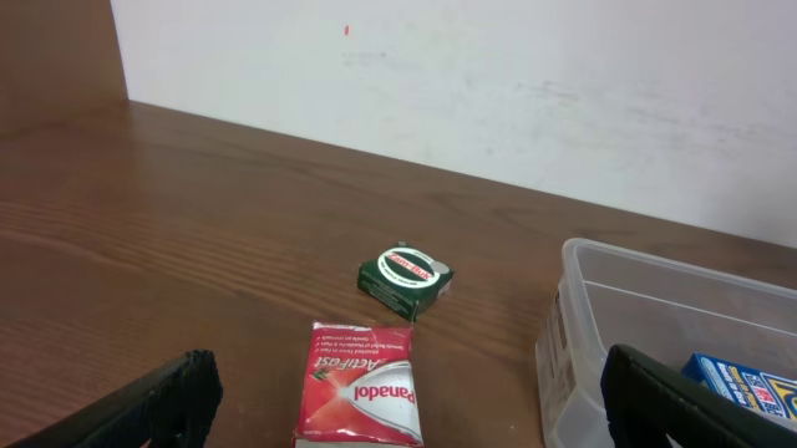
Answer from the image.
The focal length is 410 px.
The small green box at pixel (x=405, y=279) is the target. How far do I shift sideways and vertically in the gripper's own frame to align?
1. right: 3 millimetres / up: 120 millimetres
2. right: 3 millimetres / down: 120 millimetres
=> 2
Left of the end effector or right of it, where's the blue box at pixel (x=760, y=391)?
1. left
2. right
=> 2
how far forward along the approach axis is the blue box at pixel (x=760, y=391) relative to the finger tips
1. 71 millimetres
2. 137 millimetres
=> 2
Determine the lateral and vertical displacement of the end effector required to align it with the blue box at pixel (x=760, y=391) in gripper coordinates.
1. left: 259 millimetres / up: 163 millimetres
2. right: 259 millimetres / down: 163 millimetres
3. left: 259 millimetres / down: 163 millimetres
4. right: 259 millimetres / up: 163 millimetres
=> 2
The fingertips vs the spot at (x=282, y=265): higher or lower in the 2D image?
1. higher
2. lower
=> 2
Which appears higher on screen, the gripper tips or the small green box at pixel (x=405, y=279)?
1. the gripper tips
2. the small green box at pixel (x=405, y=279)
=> 2
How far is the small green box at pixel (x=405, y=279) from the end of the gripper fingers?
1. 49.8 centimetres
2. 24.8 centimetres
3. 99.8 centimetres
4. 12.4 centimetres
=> 2
